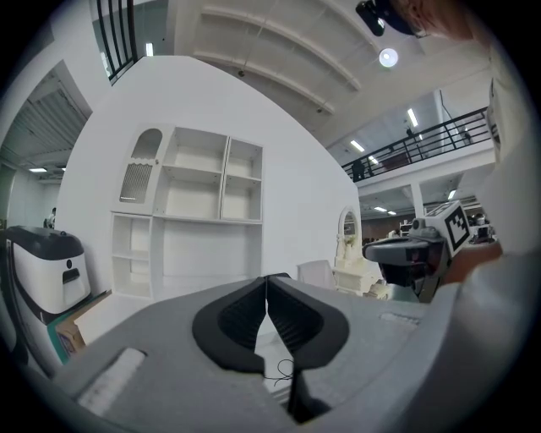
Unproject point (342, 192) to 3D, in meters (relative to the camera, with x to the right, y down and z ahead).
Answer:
(1.161, -0.345, 1.802)

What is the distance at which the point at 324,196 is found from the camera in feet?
5.14

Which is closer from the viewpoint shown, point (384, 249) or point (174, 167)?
point (384, 249)

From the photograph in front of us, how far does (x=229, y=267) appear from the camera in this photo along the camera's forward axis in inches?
38.37

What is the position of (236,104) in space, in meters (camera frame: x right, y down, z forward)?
(-0.367, -1.279, 1.187)

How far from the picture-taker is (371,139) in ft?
12.71

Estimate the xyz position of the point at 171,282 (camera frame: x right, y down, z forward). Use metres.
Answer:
(-0.721, 0.511, 0.750)

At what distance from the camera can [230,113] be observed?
113.8cm

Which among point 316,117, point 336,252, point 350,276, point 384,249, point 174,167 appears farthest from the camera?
point 316,117

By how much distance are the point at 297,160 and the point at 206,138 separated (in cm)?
102.8

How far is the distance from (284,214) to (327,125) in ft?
18.24

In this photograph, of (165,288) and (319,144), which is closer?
(165,288)

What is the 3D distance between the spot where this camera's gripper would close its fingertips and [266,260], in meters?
1.07

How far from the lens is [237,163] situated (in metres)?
1.12

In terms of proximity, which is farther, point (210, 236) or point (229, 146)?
point (210, 236)

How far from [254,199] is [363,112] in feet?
18.12

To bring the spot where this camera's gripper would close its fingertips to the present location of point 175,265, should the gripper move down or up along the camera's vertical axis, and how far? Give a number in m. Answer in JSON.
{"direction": "down", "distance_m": 0.328}

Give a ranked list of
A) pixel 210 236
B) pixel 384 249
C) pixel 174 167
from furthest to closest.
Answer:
pixel 210 236 → pixel 174 167 → pixel 384 249

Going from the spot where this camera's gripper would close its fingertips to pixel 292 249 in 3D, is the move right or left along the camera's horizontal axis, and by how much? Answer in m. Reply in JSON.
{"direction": "right", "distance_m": 0.235}

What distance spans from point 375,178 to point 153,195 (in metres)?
4.87

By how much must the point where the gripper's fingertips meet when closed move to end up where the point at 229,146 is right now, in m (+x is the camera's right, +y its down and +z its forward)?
(-0.289, -0.551, 0.740)

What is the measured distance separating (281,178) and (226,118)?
33.89 inches

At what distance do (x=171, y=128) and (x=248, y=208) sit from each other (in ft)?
2.84

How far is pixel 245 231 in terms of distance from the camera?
3.529 ft

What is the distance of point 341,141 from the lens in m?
4.27

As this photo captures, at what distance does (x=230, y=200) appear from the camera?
1.04 m

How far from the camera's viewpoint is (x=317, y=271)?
4.200 feet
